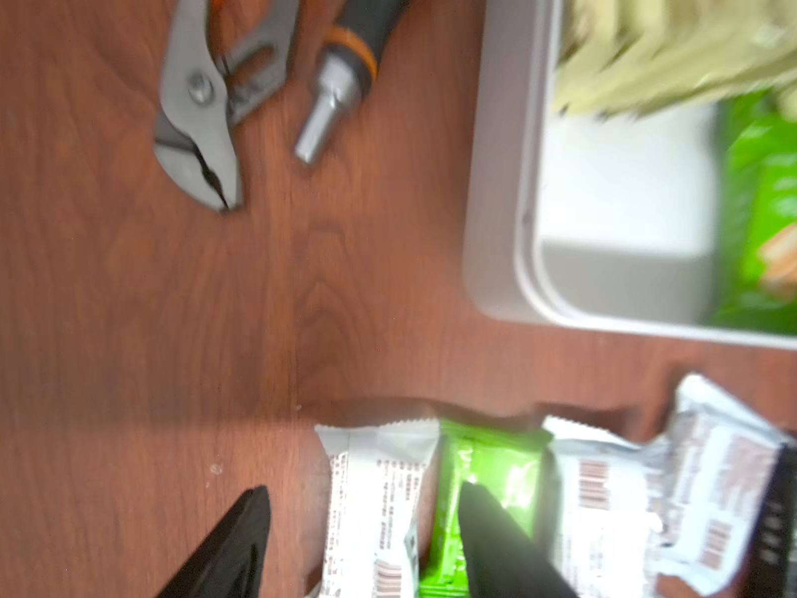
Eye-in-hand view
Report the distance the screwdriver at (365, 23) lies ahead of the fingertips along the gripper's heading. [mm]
97
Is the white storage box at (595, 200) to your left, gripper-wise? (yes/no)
no
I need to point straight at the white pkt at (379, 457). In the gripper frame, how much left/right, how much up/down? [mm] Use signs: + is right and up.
(4, -29)
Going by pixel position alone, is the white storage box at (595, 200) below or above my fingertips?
above
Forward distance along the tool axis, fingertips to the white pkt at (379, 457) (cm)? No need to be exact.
4
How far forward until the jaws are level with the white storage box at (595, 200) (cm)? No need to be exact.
10
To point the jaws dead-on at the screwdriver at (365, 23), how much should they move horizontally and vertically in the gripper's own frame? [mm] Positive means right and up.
(-1, 120)
